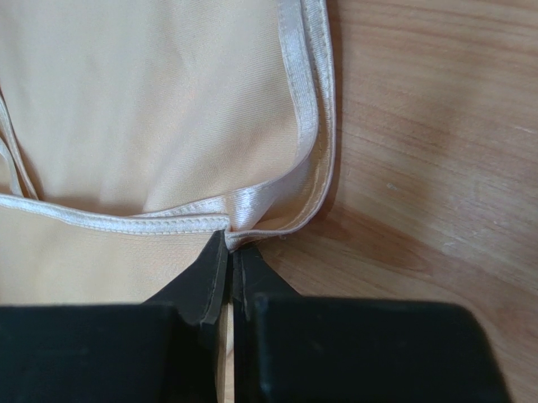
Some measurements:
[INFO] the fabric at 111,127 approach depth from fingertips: 2.1 in
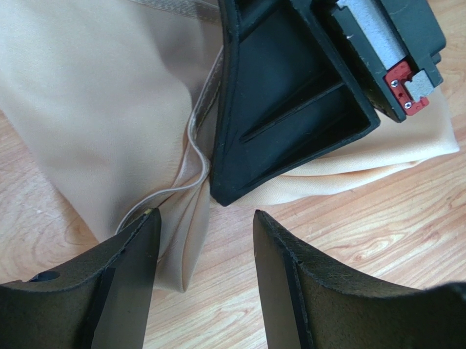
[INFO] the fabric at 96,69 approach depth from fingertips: 2.1 in
